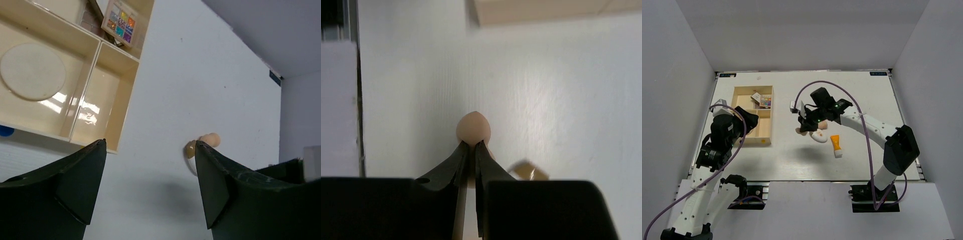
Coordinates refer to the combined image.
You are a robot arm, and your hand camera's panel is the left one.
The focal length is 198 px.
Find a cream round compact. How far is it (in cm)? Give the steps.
Location: (32, 71)
Endpoints: (12, 91), (53, 51)
Span in the image = √((53 − 12)² + (91 − 51)²) = 57 px
True span ≈ 8.9 cm
Distance = focal length × true span ÷ span in the image = 198 × 8.9 ÷ 57 = 30.9 cm
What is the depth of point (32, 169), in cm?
30.1
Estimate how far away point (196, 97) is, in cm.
53.1
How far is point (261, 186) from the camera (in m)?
0.063
